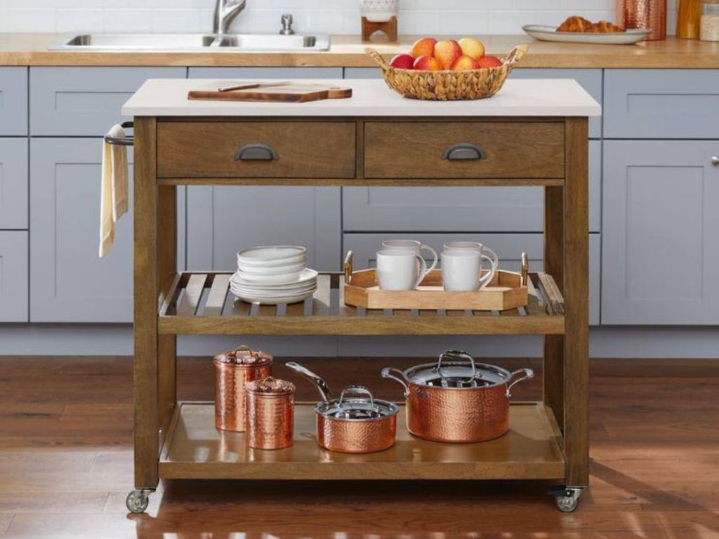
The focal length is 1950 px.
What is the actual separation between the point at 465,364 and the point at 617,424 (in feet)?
2.30

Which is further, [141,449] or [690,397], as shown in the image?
[690,397]

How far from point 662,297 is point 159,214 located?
2.23 m

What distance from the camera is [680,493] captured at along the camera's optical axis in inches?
180

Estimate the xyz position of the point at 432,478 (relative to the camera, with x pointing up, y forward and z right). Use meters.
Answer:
(-0.47, 4.39, 0.16)

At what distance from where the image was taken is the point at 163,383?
4833 millimetres

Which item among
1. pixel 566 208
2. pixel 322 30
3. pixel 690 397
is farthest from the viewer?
pixel 322 30

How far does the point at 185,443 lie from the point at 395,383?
1.35 m

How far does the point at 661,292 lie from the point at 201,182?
2.35m

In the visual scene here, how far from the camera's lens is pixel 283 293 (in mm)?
4516

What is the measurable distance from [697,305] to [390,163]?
2.24 meters

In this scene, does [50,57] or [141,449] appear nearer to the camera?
[141,449]

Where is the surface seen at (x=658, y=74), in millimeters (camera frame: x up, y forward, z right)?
(596, 5969, 916)

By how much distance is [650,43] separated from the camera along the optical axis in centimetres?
651

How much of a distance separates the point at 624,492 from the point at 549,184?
2.68 ft

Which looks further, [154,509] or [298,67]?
[298,67]

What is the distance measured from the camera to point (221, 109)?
4182 millimetres

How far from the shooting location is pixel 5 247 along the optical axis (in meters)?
6.14

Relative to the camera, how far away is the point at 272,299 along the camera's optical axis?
4.51m

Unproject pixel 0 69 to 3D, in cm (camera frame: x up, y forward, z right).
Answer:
(61, 598, -110)

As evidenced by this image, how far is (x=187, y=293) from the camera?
4727 millimetres

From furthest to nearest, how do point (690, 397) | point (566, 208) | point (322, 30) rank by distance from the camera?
point (322, 30)
point (690, 397)
point (566, 208)

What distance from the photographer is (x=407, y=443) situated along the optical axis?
458cm
